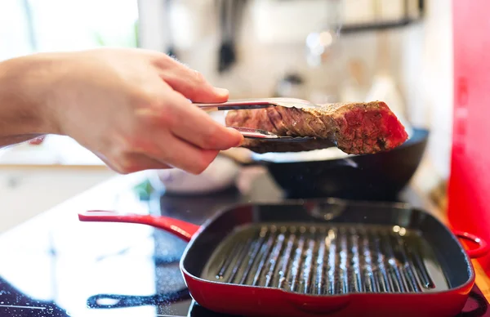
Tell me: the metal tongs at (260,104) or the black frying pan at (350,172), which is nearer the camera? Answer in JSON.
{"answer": "metal tongs"}
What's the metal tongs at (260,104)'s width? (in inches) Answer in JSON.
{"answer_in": 1.4}
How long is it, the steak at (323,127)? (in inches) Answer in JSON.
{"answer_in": 6.1}
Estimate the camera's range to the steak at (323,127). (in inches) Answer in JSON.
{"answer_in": 23.0}
